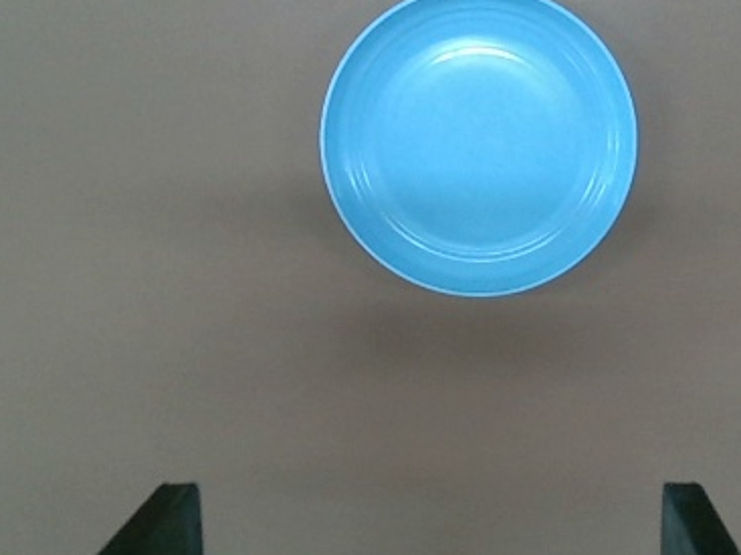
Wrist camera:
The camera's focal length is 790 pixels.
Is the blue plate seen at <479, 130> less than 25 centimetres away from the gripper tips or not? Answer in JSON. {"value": false}
